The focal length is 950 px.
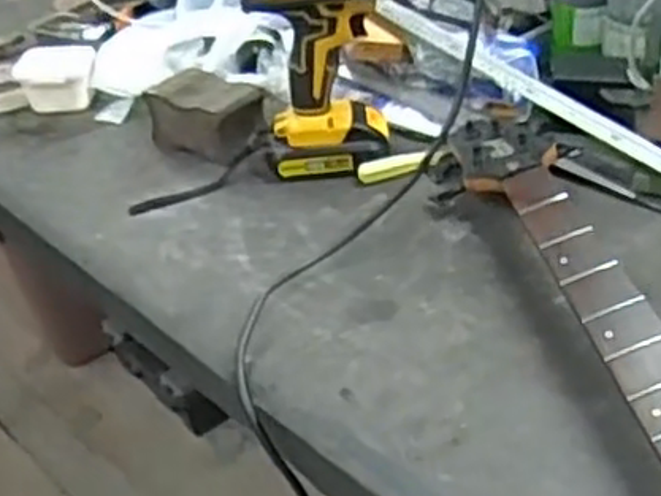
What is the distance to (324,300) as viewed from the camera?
2.428ft

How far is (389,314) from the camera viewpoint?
0.72 metres

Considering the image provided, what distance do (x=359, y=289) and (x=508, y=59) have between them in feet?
1.10

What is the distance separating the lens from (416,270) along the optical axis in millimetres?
766

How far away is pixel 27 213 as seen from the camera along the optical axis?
902 mm

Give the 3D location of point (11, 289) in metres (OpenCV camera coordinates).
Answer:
(-0.648, 0.091, 2.044)

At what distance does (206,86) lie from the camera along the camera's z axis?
973 millimetres

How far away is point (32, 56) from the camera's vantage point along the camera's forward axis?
3.522 ft

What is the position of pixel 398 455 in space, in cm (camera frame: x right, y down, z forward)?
(4.4, 13.4, 60.1)

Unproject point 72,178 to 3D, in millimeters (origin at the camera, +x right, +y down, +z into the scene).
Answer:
(-239, -62, 937)

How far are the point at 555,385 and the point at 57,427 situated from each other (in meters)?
1.34

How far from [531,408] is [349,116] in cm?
37.6

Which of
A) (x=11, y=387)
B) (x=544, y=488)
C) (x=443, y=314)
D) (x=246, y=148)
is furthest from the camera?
(x=11, y=387)

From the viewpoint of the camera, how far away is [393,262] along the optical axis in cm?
77.6

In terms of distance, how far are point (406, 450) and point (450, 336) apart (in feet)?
0.38

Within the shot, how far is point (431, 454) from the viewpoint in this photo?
597mm

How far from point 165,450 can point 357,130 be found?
0.95m

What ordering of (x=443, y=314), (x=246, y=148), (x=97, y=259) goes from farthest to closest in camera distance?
(x=246, y=148), (x=97, y=259), (x=443, y=314)

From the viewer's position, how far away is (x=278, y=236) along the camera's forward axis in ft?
2.70

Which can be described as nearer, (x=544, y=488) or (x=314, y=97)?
(x=544, y=488)

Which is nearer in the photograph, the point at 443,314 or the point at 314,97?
the point at 443,314

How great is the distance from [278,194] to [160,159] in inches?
5.34
